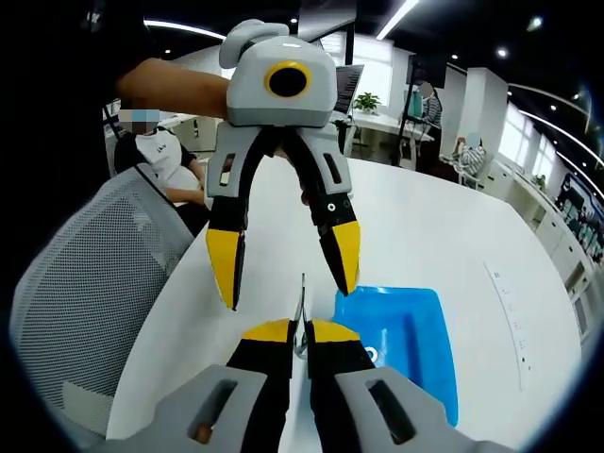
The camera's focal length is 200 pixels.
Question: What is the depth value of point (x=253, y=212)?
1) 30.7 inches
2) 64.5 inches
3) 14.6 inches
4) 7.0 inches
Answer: 3

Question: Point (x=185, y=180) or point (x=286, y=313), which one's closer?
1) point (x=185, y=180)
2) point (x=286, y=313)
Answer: 2

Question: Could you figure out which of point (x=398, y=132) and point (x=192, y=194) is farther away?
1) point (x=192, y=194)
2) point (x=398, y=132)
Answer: 2

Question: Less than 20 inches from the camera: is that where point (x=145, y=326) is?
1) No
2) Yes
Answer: 2

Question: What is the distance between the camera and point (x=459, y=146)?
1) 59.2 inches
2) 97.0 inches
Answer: 1

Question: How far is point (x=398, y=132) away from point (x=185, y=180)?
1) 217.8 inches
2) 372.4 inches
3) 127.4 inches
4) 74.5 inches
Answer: 4

